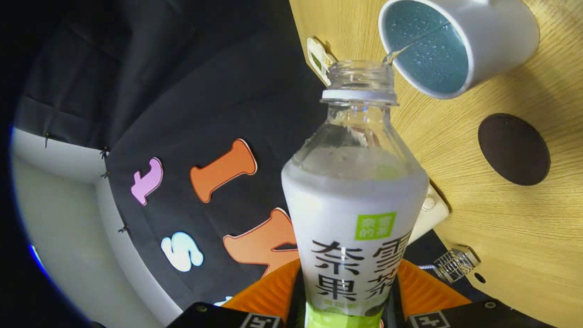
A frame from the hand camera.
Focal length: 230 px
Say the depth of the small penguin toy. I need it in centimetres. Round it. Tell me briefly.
I can't find the small penguin toy in this picture.

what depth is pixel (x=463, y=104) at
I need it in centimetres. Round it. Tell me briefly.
I'd say 19 cm.

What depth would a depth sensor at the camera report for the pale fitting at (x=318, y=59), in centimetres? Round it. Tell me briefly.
Its depth is about 56 cm.

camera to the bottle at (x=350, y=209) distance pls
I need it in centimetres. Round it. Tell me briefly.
The camera is 7 cm from the bottle at (x=350, y=209).

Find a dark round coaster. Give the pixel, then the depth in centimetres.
(x=514, y=148), 14 cm

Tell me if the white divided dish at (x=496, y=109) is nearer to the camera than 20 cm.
I can't answer that: there isn't a white divided dish in the photo.

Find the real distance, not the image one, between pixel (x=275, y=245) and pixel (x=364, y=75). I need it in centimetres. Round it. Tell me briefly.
Close to 70 cm.

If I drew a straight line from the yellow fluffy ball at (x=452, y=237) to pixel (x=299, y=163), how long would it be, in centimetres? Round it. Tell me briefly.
I'd need a view that shows the yellow fluffy ball, and this one doesn't.

